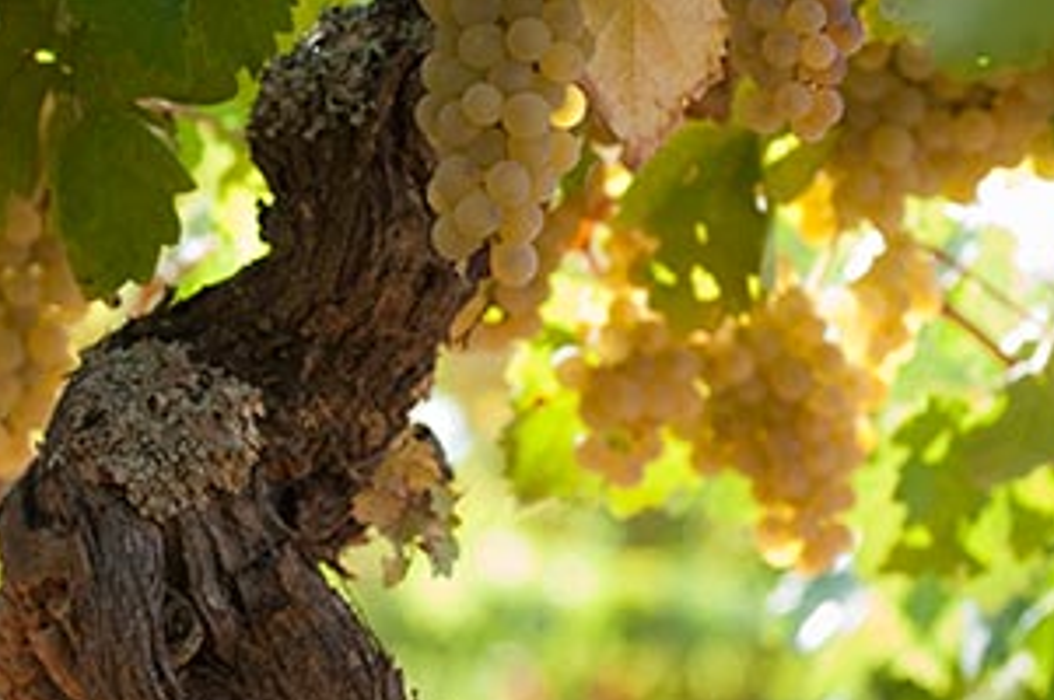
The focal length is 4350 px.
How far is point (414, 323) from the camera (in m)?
1.49
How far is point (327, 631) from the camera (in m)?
1.49
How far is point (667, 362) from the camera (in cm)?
163.4
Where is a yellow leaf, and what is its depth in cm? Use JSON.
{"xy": [653, 36], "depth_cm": 143.8}
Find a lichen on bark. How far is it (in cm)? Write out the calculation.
Location: (159, 428)
Opposite edges: (61, 418), (257, 439)
Apparent size = √((257 - 61)² + (439 - 418)²) = 197 px
True size ≈ 6.7 cm
Depth = focal length · true size / apparent size = 4350 · 6.7 / 197 = 147.9 cm
